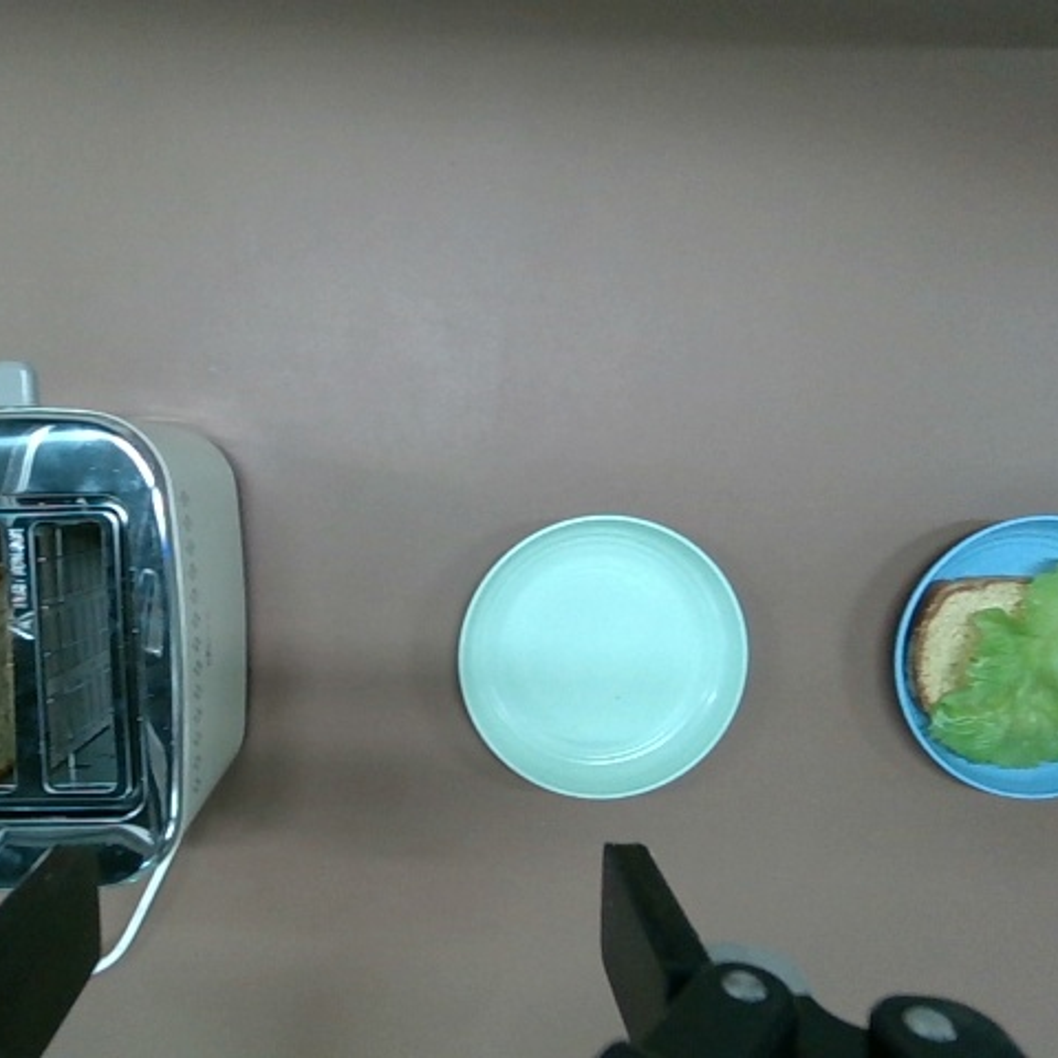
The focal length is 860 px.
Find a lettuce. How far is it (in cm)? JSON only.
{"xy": [1030, 695], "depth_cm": 57.8}
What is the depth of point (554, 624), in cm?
59.9
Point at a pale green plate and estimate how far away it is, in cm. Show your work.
Location: (605, 640)
Edges: (459, 656), (746, 656)
Size in the image = 746 - 459 = 287 px
Real size: about 19.8 cm
Depth = focal length * real size / size in the image = 860 * 19.8 / 287 = 59.3 cm
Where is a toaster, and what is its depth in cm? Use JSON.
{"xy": [104, 516], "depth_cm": 42.0}
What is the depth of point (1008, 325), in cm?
58.2
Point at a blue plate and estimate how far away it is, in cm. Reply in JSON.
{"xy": [1026, 545], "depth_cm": 58.8}
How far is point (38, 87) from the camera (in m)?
0.578
